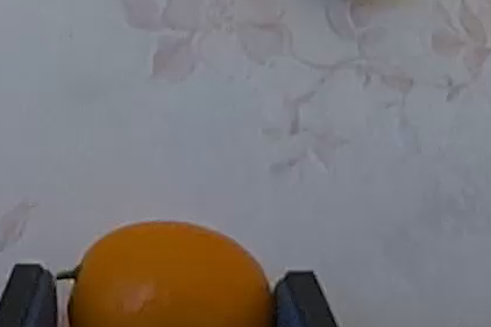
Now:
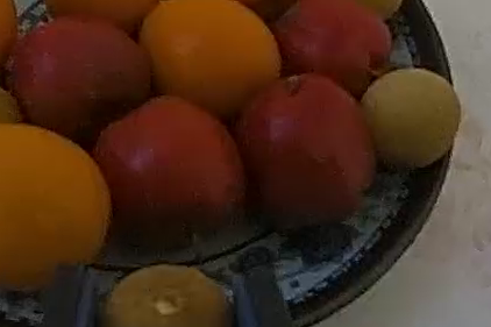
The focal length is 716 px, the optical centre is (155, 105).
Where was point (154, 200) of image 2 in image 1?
out of view
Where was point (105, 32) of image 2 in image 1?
out of view
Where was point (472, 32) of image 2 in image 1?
out of view
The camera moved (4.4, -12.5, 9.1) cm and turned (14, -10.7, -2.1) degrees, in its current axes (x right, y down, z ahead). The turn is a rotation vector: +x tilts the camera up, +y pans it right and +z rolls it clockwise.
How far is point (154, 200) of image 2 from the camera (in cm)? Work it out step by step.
In image 1: out of view, so can't triangulate
Estimated depth ≈ 14.4 cm
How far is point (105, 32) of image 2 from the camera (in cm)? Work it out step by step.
In image 1: out of view, so can't triangulate
Estimated depth ≈ 16.5 cm
